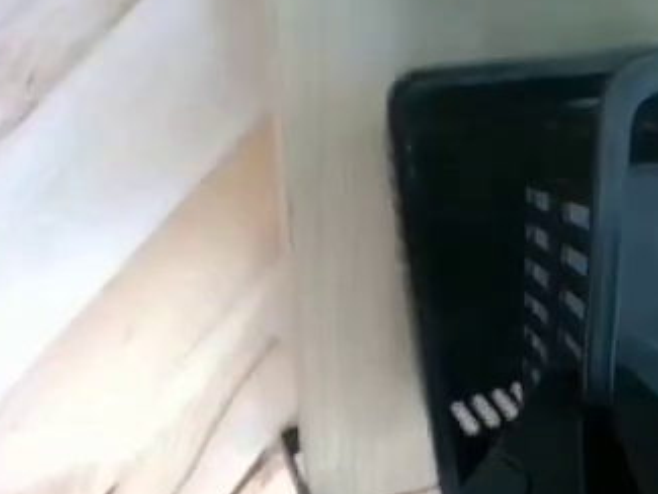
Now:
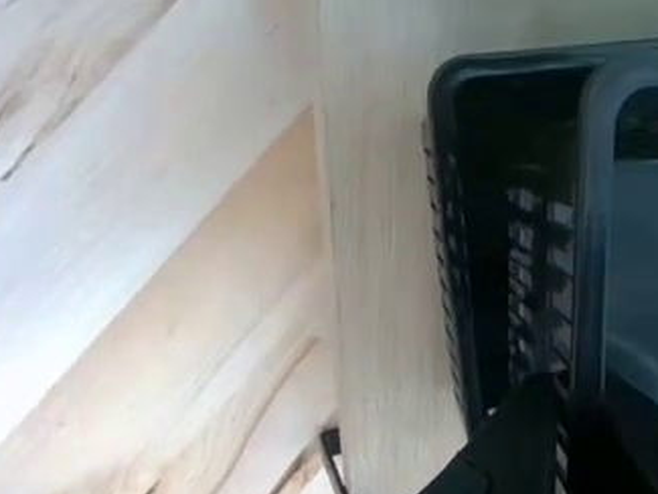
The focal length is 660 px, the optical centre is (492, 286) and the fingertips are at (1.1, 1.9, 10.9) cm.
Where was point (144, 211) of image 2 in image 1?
[100, 212]
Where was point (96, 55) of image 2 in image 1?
[52, 58]
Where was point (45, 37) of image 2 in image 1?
out of view
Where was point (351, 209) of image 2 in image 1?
[309, 214]
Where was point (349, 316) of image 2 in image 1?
[308, 317]
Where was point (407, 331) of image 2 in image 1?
[365, 333]
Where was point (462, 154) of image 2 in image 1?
[422, 162]
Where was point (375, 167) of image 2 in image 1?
[331, 173]
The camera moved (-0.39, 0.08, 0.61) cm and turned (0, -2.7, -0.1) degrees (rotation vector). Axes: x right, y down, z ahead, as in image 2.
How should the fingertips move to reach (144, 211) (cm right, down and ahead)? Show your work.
Match in image 1: (100, 212)
Lens distortion: small
Without the rotation = (100, 212) rotated by (0, 2.7, 0.1) degrees = (141, 213)
Shift in x = 141 - 144 = -3 px, too small to triangulate
Depth ~ 19.4 cm
Right of the camera = (x - centre x) * depth / focal length = (144 - 492) * 19.4 / 660 = -10.2 cm
Down from the camera = (y - centre y) * depth / focal length = (211 - 286) * 19.4 / 660 = -2.2 cm
Offset = (right, down, depth) - fingertips = (-10.2, -2.2, 19.4) - (1.1, 1.9, 10.9) = (-11.3, -4.1, 8.5) cm
Between the fingers? no
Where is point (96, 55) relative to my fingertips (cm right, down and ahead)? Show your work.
Match in image 1: (52, 58)
Lens distortion: small
Without the rotation = (52, 58) rotated by (0, 2.7, 0.1) degrees = (96, 64)
Shift in y = 64 - 55 = 9 px, too small to triangulate
Depth ~ 17.9 cm
Right of the camera ~ -10.9 cm
Down from the camera ~ -6.3 cm
Offset = (right, down, depth) - fingertips = (-10.9, -6.3, 17.9) - (1.1, 1.9, 10.9) = (-12.0, -8.2, 7.0) cm
Between the fingers? no
